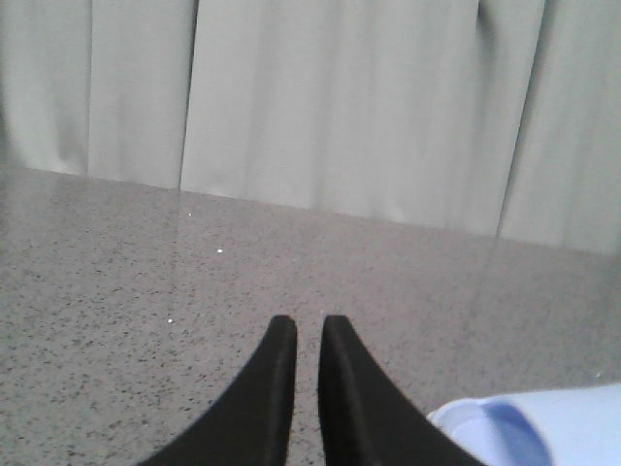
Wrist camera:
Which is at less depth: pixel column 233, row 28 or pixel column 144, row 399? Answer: Pixel column 144, row 399.
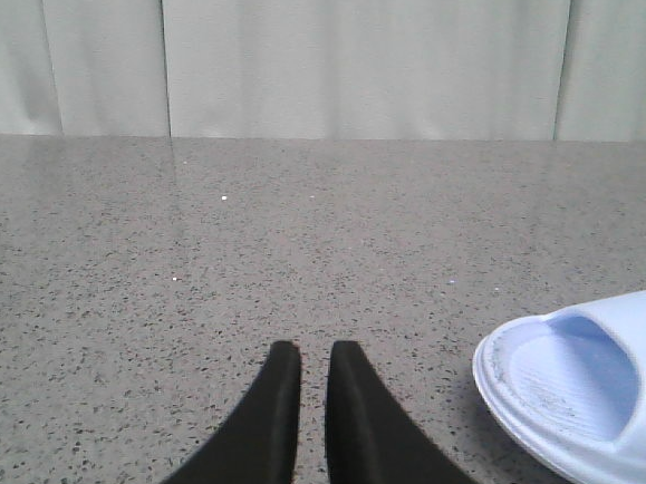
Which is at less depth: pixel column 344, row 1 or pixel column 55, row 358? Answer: Pixel column 55, row 358.
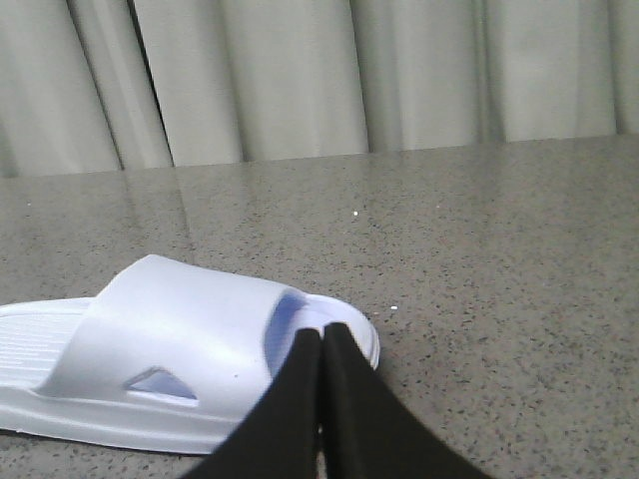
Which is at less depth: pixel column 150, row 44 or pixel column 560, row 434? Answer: Pixel column 560, row 434.
